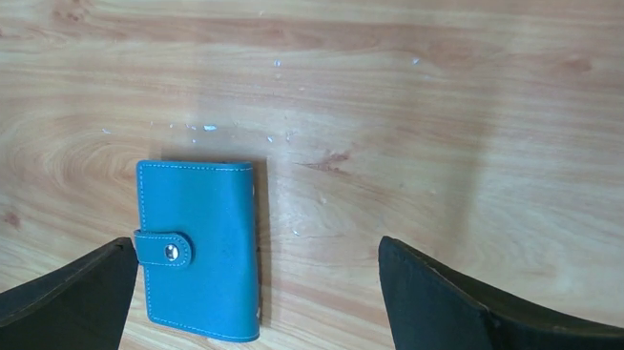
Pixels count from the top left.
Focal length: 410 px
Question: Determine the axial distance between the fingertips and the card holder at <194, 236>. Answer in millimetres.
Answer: 54 mm

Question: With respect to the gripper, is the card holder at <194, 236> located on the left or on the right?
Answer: left

